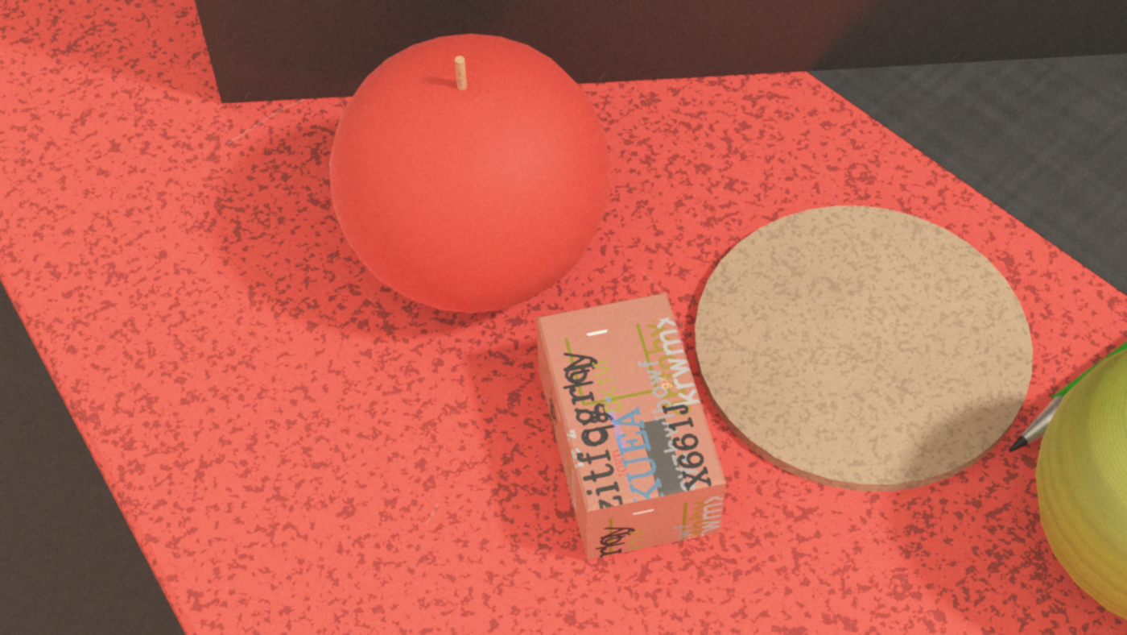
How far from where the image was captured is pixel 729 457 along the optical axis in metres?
0.473

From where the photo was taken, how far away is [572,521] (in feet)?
1.518

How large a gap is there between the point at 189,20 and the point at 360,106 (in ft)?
0.429

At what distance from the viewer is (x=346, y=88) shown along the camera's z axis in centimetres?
54.6

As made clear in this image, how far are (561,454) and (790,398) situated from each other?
0.065 m

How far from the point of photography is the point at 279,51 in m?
0.530

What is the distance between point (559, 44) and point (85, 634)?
2.436 feet

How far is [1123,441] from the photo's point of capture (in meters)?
0.404

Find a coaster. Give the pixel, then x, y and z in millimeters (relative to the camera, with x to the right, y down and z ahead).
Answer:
(863, 348), at (84, 9, 488)

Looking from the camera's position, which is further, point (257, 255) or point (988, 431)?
point (257, 255)

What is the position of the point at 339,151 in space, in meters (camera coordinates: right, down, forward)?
(-0.060, -0.045, 0.468)

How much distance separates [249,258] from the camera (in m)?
0.514

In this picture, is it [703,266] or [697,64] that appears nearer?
[703,266]

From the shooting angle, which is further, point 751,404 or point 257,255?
point 257,255

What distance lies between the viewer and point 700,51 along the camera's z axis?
0.542m

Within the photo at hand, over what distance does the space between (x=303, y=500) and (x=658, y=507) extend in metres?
0.098

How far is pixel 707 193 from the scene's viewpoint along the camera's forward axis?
0.525 m

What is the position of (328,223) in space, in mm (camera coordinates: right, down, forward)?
(-70, -28, 521)
